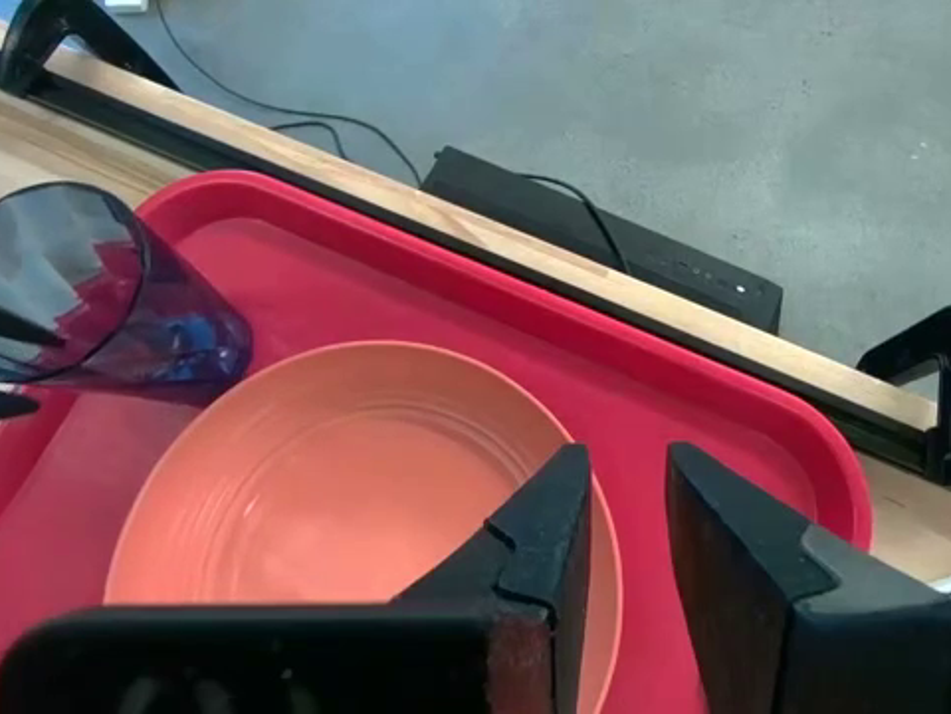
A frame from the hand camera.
the black clamp seen at (x=950, y=387) lateral offset from jaws (metres): right: 0.188
measured depth of the black clamp seen at (x=950, y=387) (metres): 0.336
